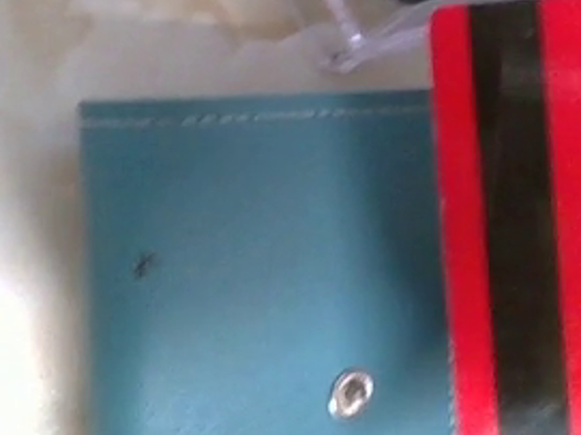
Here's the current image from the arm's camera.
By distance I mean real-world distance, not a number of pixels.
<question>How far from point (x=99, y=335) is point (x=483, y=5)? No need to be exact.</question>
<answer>about 8 centimetres</answer>
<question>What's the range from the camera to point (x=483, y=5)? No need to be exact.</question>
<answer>about 12 centimetres</answer>
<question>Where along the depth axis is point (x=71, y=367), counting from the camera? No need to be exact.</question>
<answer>about 15 centimetres</answer>
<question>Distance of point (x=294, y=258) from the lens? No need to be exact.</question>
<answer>about 14 centimetres</answer>
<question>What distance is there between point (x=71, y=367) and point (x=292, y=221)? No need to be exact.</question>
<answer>about 5 centimetres</answer>
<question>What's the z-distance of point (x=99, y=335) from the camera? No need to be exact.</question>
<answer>about 13 centimetres</answer>
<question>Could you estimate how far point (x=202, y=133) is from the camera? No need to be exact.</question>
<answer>about 13 centimetres</answer>
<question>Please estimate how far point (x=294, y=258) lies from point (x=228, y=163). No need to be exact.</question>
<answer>about 2 centimetres</answer>
